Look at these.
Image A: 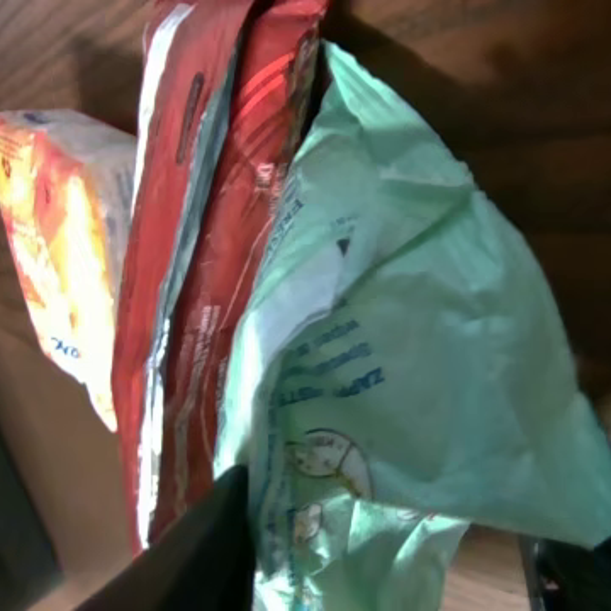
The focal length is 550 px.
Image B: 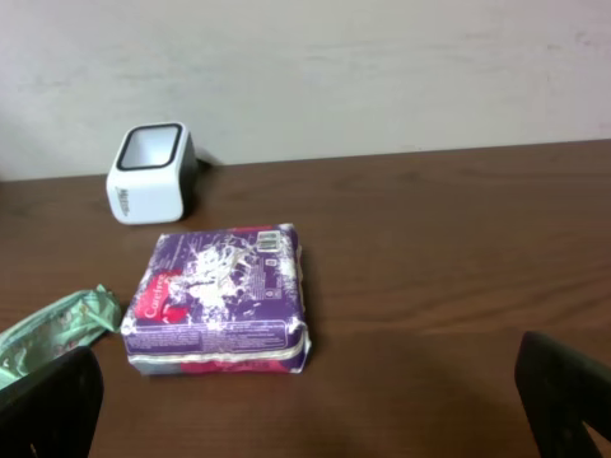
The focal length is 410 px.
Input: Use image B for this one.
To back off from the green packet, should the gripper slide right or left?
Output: right
